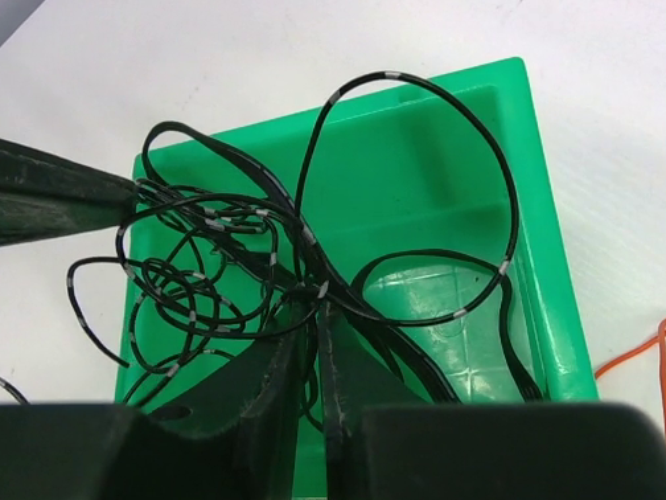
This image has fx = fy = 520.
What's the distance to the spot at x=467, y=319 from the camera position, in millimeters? about 209 mm
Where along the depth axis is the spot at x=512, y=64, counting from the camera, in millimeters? about 156 mm
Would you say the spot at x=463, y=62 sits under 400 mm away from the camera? yes
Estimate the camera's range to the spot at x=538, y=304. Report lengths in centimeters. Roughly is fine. about 13 cm
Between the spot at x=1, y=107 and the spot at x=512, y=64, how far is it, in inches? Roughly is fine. about 15 in
